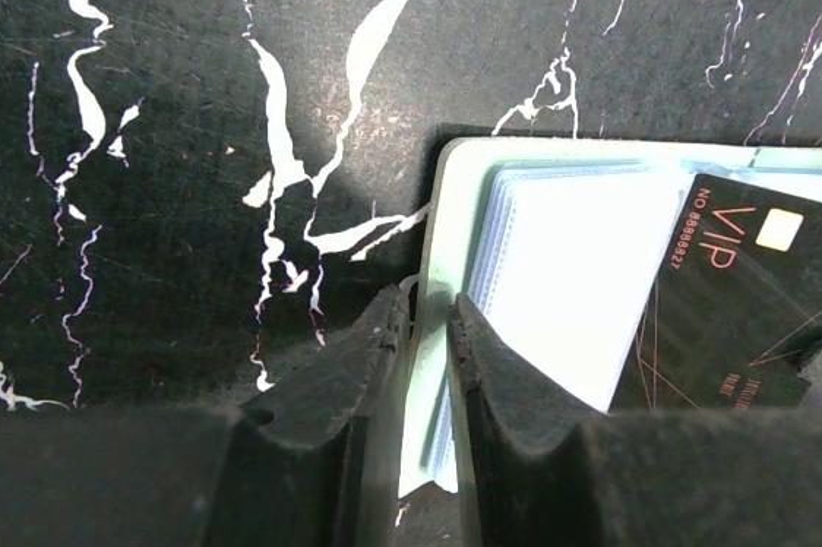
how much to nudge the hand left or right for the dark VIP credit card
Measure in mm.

Right by 95mm.

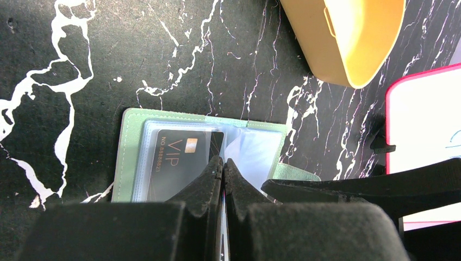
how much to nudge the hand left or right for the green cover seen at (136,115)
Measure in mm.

Left by 54mm.

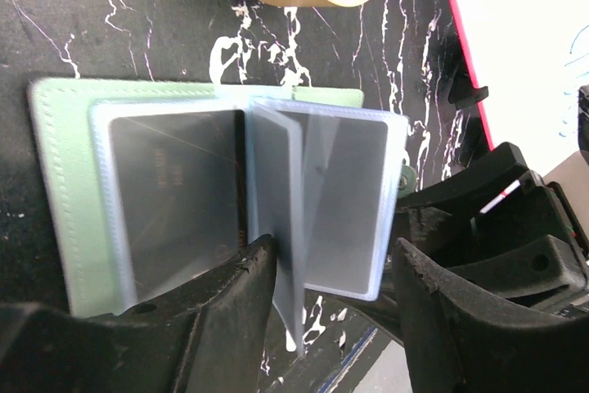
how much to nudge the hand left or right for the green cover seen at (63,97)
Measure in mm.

Left by 81mm.

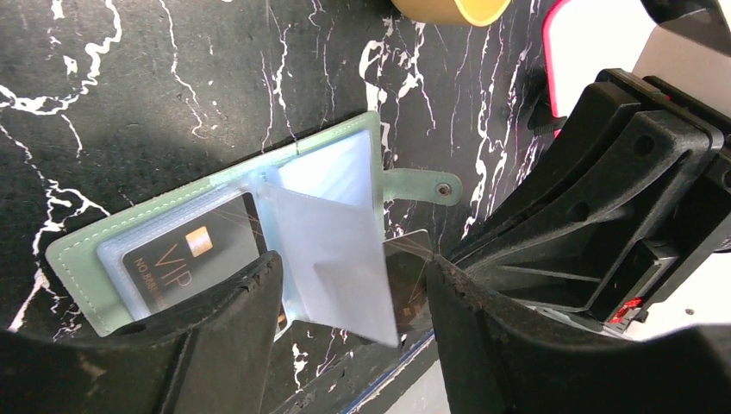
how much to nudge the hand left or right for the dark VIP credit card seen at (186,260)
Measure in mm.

Left by 65mm.

